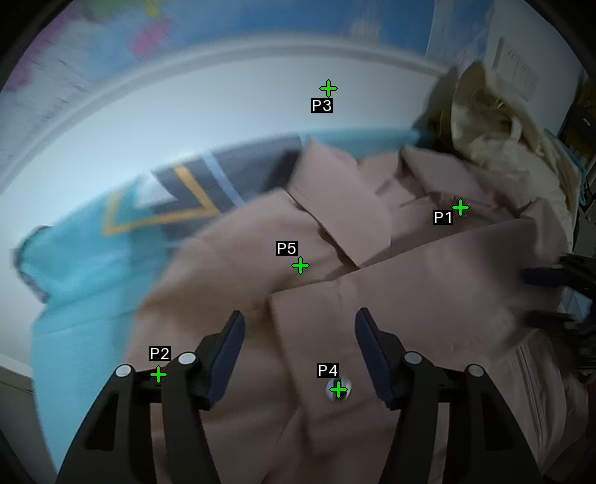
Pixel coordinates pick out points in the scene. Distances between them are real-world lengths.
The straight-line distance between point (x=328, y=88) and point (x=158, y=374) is 10.2 inches.
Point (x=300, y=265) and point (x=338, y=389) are 3.2 inches apart.
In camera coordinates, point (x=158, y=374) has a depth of 2.7 inches.
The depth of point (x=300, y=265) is 5.9 inches.
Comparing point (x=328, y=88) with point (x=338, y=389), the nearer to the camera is point (x=338, y=389).
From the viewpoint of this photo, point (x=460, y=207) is 7.4 inches away.
